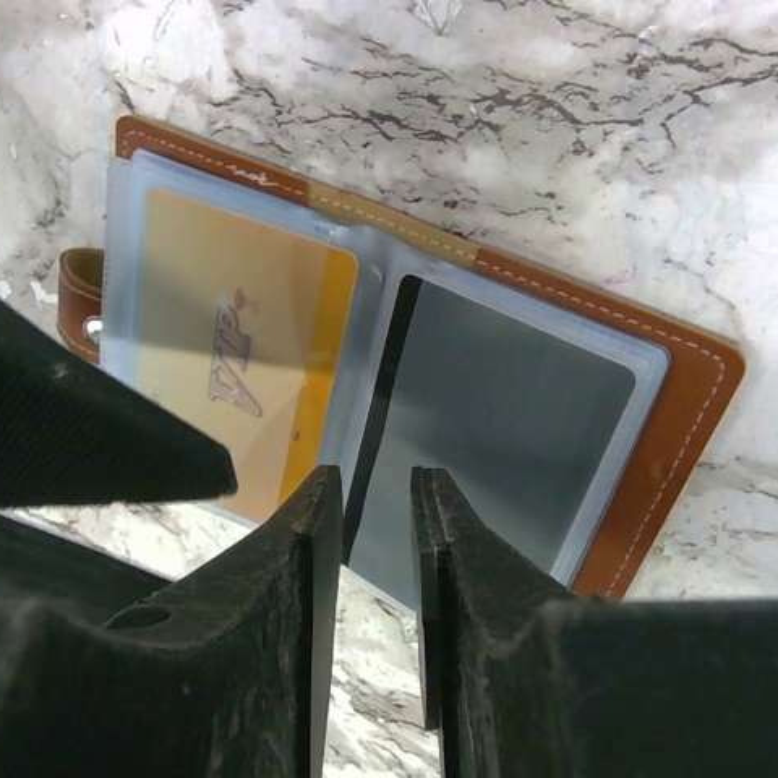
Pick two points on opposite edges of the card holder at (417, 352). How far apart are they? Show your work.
Actual size ≈ 16.3 cm
Opposite edges: (63, 274), (667, 511)
Size in the image = √((667 - 63)² + (511 - 274)²) = 649 px
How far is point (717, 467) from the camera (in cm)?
14.5
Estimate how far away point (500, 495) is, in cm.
16.3
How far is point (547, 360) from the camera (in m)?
0.147
